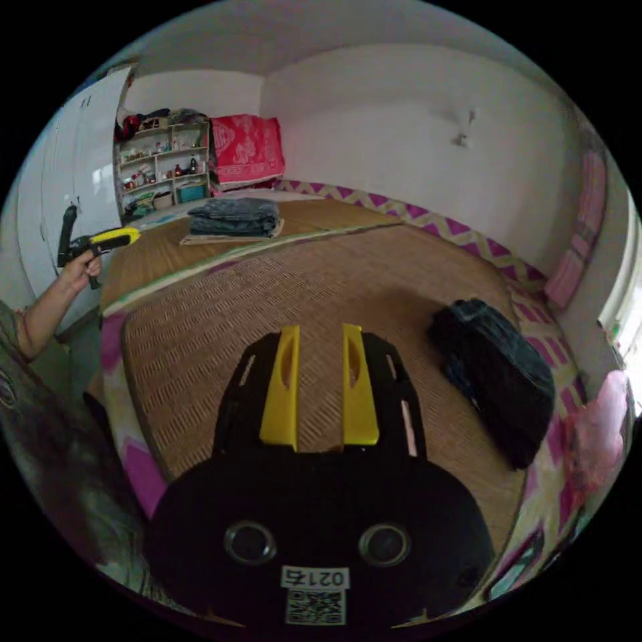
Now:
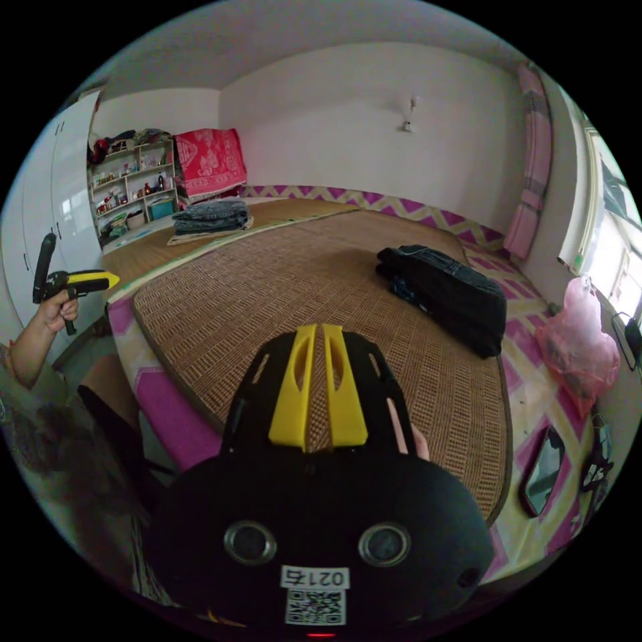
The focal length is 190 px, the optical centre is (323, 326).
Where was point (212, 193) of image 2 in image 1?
[246, 183]
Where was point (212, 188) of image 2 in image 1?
[246, 177]
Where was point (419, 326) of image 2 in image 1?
[465, 434]
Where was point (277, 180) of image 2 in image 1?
[316, 177]
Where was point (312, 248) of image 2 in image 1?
[349, 280]
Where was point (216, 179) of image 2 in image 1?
[251, 168]
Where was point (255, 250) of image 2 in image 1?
[279, 272]
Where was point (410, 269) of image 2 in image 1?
[471, 349]
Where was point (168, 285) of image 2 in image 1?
[167, 311]
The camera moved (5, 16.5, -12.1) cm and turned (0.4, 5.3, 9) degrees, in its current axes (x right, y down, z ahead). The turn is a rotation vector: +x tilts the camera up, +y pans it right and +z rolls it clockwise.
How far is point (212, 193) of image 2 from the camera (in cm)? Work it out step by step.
Same point in image 1: (246, 183)
Lens distortion: too large to triangulate
Estimated depth: about 211.6 cm
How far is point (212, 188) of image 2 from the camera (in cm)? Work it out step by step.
Same point in image 1: (246, 177)
Lens distortion: too large to triangulate
Estimated depth: about 206.3 cm
